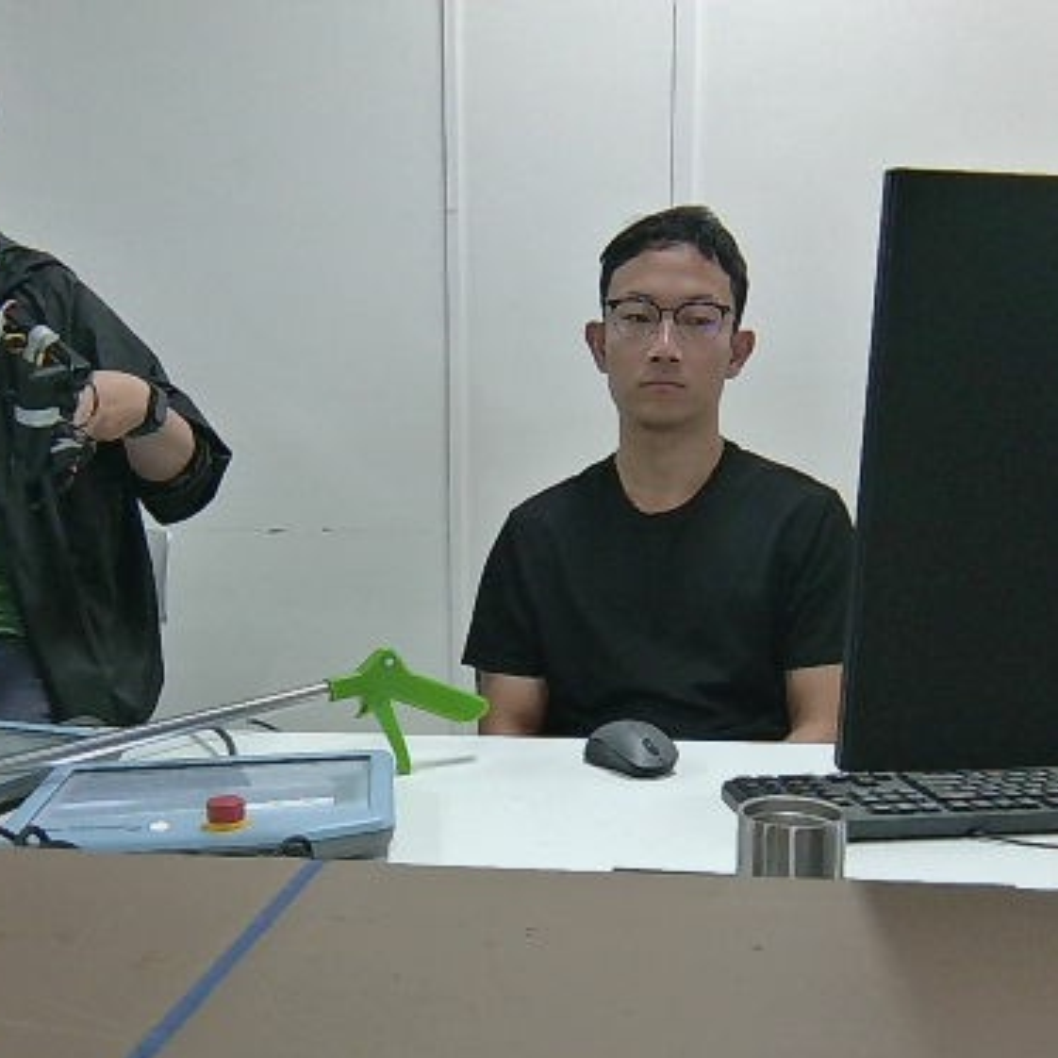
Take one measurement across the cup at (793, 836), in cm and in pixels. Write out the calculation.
Actual span ≈ 5.3 cm
Opposite edges: (740, 834), (845, 838)
Span in the image = √((845 − 740)² + (838 − 834)²) = 105 px
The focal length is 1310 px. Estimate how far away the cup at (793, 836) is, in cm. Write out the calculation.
Depth = focal length × actual span / span in the image = 1310 × 5.3 / 105 = 66.1 cm
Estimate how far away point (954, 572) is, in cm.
69.0
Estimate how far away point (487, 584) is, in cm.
164.9
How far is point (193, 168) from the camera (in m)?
2.481
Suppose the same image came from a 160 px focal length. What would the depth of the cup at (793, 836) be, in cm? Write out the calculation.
Depth = focal length × actual span / span in the image = 160 × 5.3 / 105 = 8.1 cm
